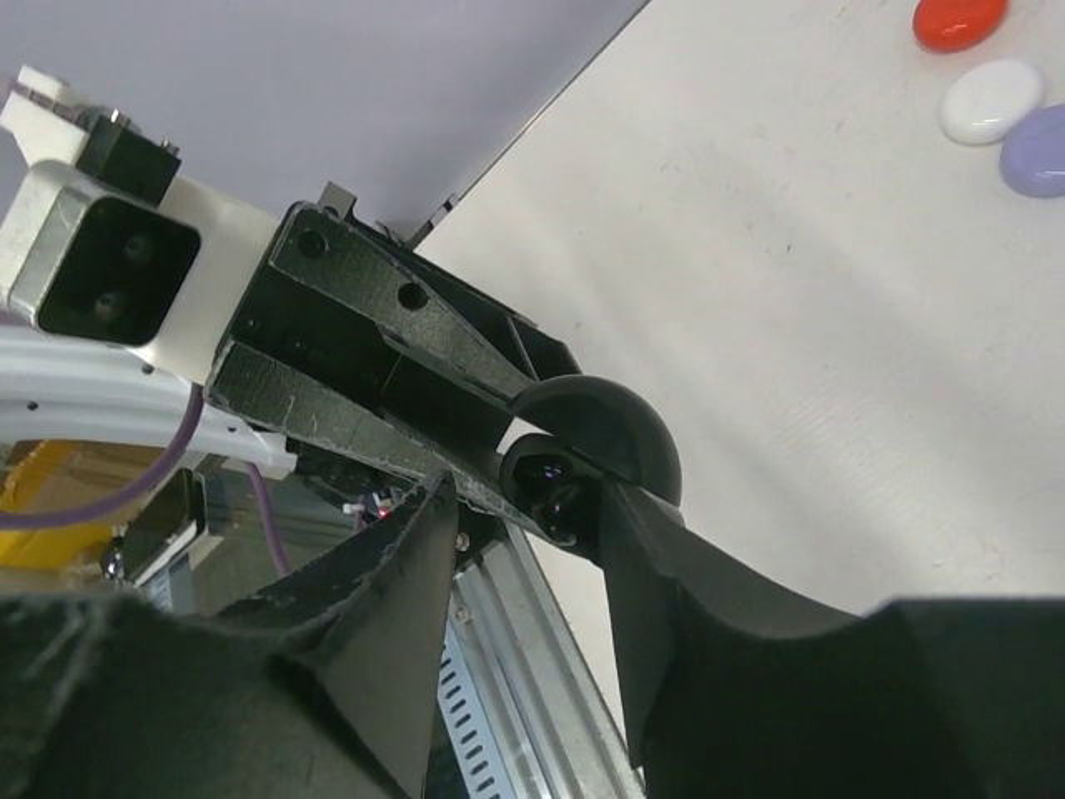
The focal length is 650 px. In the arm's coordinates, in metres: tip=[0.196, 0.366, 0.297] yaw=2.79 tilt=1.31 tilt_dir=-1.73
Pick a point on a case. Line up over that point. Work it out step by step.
Case: at (574, 485)
Spot straight below the gripper: (546, 486)
Gap right in the image ≈ 0.009 m
Gap up in the image ≈ 0.000 m
Image right, in the arm's axes = (cos(yaw), sin(yaw)) = (cos(2.79), sin(2.79)) = (-0.939, 0.344)
Image up, in the arm's axes = (-sin(yaw), cos(yaw)) = (-0.344, -0.939)
Move = gap right × image right + gap up × image up = 0.009 × (-0.939, 0.344) + 0.000 × (-0.344, -0.939) = (-0.008, 0.003) m
New position = tip + move = (0.196, 0.366) + (-0.008, 0.003) = (0.188, 0.369) m
Length of the move = √((-0.008)² + 0.003²) = 0.009 m
Lined up already (within 0.02 m)? 0.009 < 0.02, so yes
